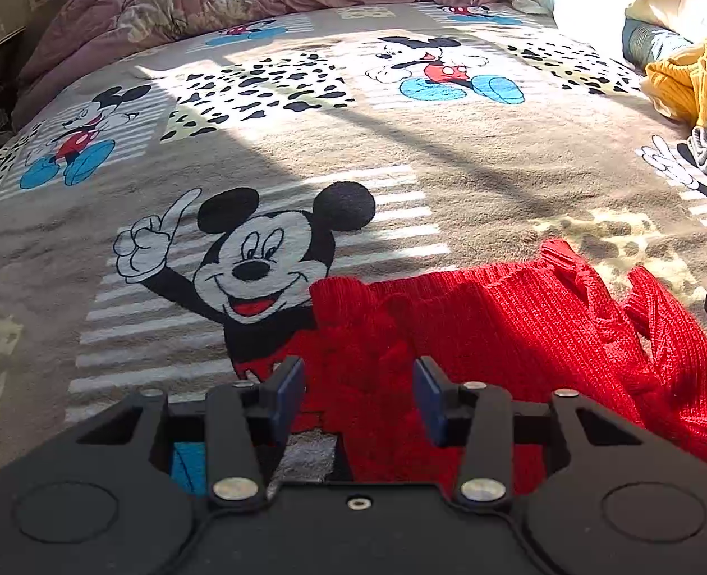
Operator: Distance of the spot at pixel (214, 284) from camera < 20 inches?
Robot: Yep
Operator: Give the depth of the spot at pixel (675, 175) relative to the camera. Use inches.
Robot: 14.7 inches
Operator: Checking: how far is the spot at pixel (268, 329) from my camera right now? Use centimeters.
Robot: 27.1 centimeters
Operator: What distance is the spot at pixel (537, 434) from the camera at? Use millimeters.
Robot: 92 millimeters
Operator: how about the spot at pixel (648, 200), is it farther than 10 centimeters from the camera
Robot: Yep
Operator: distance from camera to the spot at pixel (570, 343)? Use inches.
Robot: 9.0 inches
